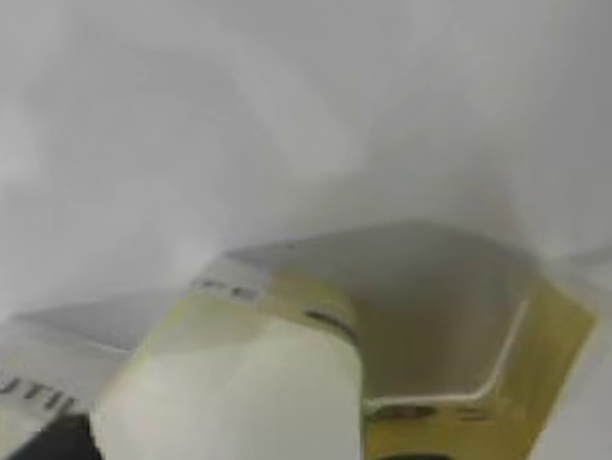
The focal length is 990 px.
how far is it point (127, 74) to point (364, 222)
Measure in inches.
approx. 1.8 in
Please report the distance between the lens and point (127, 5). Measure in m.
approx. 0.162 m
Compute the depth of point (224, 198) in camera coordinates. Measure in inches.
approx. 6.5 in
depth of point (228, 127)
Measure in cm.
approx. 16.3 cm
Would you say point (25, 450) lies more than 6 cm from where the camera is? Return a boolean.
true
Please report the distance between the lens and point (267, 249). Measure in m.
approx. 0.165 m
